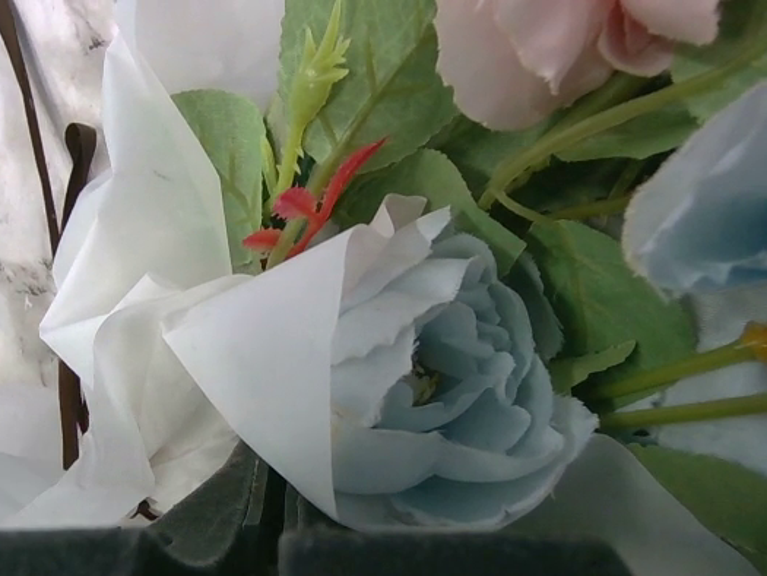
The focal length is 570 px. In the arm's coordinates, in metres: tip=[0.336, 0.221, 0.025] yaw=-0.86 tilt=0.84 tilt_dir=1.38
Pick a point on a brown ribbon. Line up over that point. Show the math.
Brown ribbon: pixel (79, 135)
Going straight down, the gripper lands at: (290, 430)
Offset right in the image ≈ -0.096 m
Offset up in the image ≈ 0.081 m
Image right, in the arm's axes = (cos(yaw), sin(yaw)) = (cos(-0.86), sin(-0.86)) = (0.652, -0.758)
Image up, in the arm's axes = (-sin(yaw), cos(yaw)) = (0.758, 0.652)
Move = offset right × image right + offset up × image up = -0.096 × (0.652, -0.758) + 0.081 × (0.758, 0.652) = (-0.001, 0.126) m
Target = tip + move = (0.336, 0.221) + (-0.001, 0.126) = (0.335, 0.347) m
Length of the move = √((-0.001)² + 0.126²) = 0.126 m
Lined up to begin with (within 0.02 m)? 0.126 ≥ 0.02, so no
